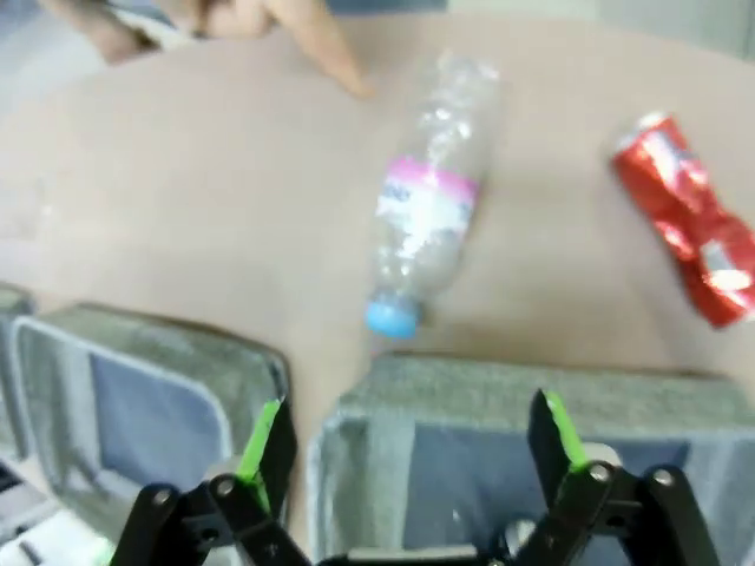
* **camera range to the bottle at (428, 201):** 23 centimetres.
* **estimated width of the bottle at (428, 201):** 5 centimetres.
